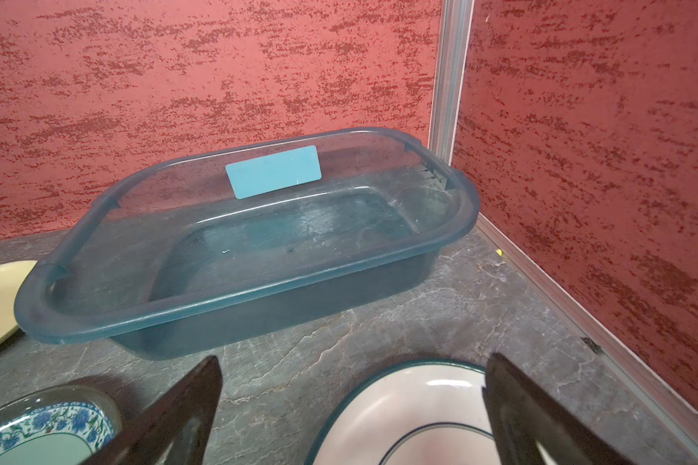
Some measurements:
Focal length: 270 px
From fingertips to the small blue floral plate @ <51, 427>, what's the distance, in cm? 24.7 centimetres.
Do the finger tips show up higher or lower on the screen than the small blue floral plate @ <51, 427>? The finger tips are higher in the photo.
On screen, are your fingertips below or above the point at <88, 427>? The fingertips appear above the point at <88, 427> in the photo.
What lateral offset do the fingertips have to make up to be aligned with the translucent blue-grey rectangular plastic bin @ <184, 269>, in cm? About 18.7 centimetres to the left, I think.
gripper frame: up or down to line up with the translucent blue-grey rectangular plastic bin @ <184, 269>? It's down.
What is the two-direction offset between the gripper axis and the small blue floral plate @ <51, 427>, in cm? The gripper should go 21.0 centimetres to the left and 12.2 centimetres down.
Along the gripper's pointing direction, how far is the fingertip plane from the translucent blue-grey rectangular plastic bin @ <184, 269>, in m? That'd be 0.193 metres.
